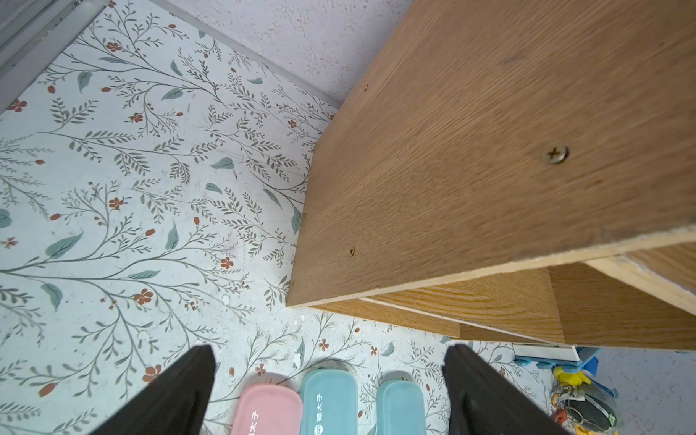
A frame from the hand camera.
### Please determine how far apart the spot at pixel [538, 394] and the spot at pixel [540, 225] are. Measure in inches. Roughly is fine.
Roughly 24 in.

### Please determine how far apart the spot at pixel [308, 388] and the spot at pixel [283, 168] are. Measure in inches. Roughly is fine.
Roughly 11 in.

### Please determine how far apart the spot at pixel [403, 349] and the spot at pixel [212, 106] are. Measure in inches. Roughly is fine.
Roughly 18 in.

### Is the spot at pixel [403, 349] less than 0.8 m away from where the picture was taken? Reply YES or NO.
YES

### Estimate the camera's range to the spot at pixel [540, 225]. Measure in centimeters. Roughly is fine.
Around 10 cm.

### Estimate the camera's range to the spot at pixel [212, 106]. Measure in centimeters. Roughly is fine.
I'd estimate 37 cm.

